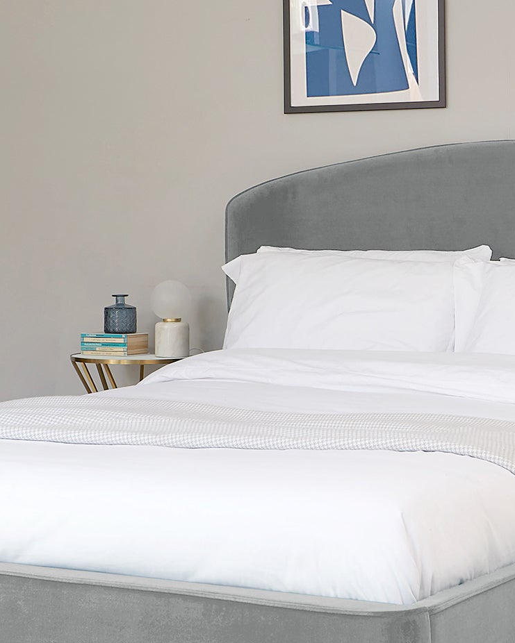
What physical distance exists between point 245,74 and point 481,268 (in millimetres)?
1194

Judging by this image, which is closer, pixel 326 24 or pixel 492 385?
pixel 492 385

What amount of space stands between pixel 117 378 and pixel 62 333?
0.30 m

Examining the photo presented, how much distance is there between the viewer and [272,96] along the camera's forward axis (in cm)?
517

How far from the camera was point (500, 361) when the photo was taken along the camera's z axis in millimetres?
3964

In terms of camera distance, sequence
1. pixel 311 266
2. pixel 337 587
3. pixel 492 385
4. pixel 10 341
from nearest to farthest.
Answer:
pixel 337 587 → pixel 492 385 → pixel 311 266 → pixel 10 341

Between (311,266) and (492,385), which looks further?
(311,266)

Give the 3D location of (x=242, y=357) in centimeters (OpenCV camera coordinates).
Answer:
(-4, 10, 435)

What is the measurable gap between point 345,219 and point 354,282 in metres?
0.42

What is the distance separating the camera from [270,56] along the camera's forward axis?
204 inches

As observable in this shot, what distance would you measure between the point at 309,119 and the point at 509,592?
2673 mm

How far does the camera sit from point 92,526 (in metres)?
2.81

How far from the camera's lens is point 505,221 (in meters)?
4.71

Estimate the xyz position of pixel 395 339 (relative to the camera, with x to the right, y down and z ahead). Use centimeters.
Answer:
(38, 5, 441)

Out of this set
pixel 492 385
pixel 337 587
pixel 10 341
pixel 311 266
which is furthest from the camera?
pixel 10 341

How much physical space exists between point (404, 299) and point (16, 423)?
152 cm

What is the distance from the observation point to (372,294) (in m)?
4.52

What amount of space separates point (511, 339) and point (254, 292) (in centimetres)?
88

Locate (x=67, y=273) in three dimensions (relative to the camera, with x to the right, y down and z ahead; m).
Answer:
(-0.66, -0.17, 5.52)

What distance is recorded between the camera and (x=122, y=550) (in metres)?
2.77

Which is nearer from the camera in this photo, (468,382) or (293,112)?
(468,382)

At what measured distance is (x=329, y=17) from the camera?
505cm

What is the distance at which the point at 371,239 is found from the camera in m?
4.90
